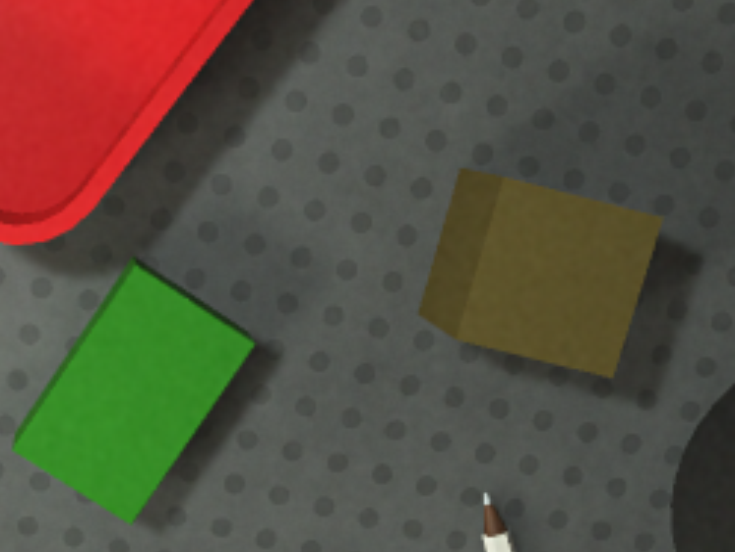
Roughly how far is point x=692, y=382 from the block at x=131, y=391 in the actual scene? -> About 15.8 centimetres.
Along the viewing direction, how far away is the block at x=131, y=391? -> About 37.2 centimetres.
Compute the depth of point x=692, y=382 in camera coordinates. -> About 42.2 centimetres.
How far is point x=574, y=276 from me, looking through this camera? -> About 36.9 centimetres.
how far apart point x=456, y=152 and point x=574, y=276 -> About 5.3 centimetres.
